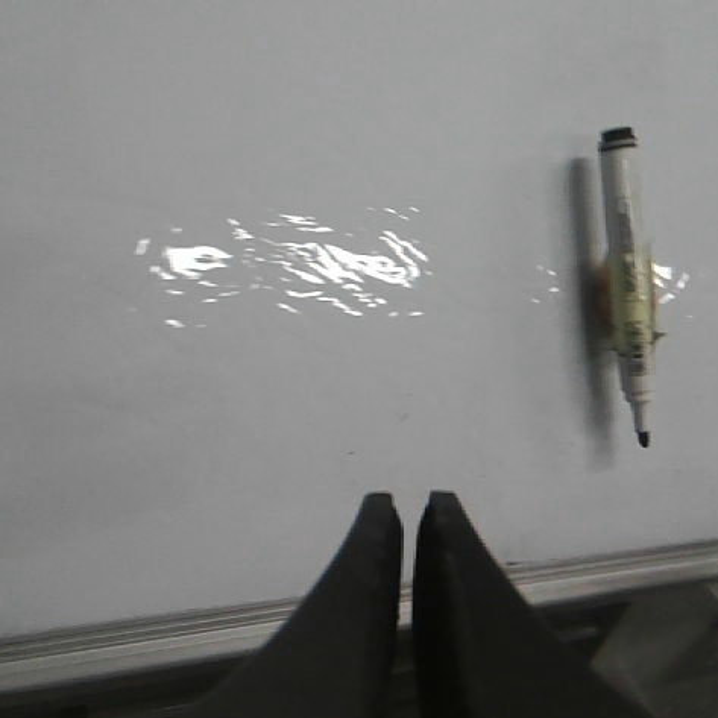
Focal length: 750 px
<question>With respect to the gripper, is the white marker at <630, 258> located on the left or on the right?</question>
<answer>It's right for the white marker at <630, 258>.</answer>
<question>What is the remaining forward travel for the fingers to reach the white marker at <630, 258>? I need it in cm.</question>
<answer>Around 20.1 cm to go.</answer>
